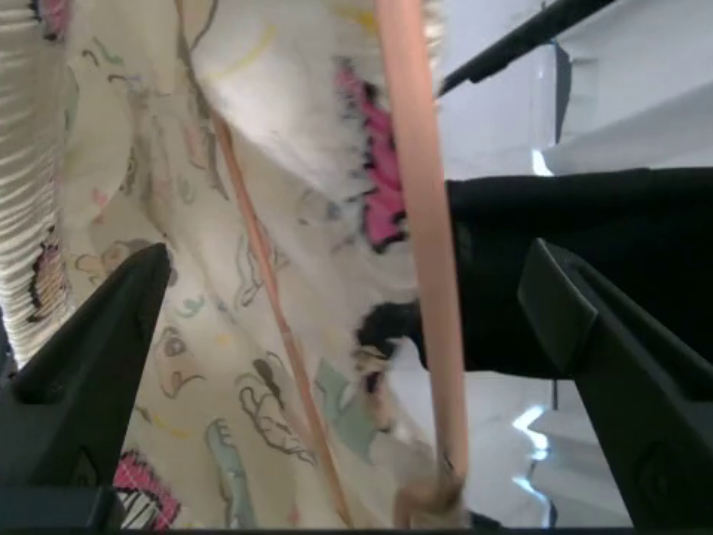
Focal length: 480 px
Give me the depth of the spot at pixel (712, 83).
1.25m.
Give me the depth of the spot at pixel (689, 78).
1.32m.
Give me the depth of the spot at pixel (499, 508).
1.34m.
Give me the depth of the spot at pixel (483, 468).
1.33m.
Give me the depth of the spot at pixel (703, 150).
1.27m.
Give me the depth of the spot at pixel (688, 153).
1.30m.
